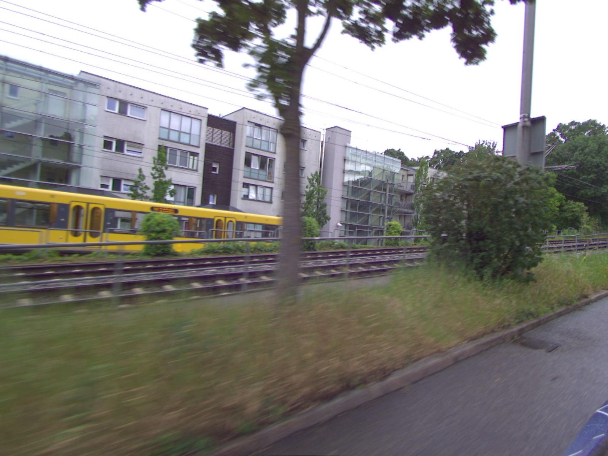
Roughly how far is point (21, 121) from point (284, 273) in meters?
22.3

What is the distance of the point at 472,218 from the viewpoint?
23.2 ft

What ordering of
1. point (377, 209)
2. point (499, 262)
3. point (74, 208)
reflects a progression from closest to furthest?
point (499, 262) < point (74, 208) < point (377, 209)

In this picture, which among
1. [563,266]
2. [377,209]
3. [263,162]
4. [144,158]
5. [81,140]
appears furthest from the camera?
[377,209]

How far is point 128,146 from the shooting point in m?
27.7

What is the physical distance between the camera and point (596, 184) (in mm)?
59016

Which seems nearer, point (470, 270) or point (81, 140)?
point (470, 270)

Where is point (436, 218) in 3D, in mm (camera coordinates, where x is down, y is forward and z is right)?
(-179, 7221, 2543)

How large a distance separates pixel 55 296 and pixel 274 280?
434 centimetres

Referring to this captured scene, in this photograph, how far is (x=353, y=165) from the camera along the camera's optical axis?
44.0 meters

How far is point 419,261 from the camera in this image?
6.94 m

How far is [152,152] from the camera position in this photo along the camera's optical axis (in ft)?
94.0

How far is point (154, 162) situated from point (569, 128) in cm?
7669

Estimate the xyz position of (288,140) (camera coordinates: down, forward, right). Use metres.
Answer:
(-0.87, 3.91, -0.15)

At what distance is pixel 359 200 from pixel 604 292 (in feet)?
123

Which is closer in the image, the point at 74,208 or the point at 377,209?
the point at 74,208

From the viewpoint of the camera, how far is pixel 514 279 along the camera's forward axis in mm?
6339

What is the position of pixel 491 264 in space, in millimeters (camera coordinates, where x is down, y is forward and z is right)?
(596, 6474, 3226)

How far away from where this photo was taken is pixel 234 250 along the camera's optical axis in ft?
51.1

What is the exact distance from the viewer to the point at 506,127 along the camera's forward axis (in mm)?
8685

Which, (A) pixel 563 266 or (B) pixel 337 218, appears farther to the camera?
(B) pixel 337 218

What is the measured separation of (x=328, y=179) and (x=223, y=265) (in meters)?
34.8

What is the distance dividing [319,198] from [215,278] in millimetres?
30906
